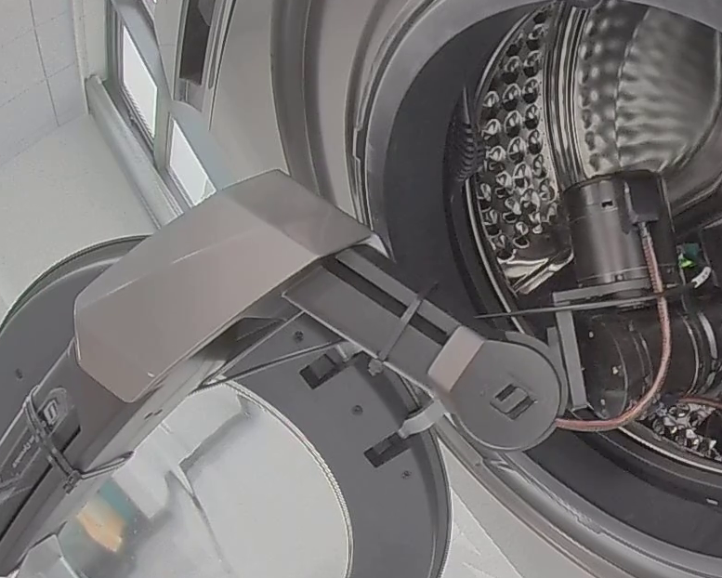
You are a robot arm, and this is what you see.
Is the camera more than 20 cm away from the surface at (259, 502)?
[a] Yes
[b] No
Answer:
a
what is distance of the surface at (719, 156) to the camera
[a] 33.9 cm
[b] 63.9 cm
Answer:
a
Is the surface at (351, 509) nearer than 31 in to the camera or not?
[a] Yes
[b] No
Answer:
a
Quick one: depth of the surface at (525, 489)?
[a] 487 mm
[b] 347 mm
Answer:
b
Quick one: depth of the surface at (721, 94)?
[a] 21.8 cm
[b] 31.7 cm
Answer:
b
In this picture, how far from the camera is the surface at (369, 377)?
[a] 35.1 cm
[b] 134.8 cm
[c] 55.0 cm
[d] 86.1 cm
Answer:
a
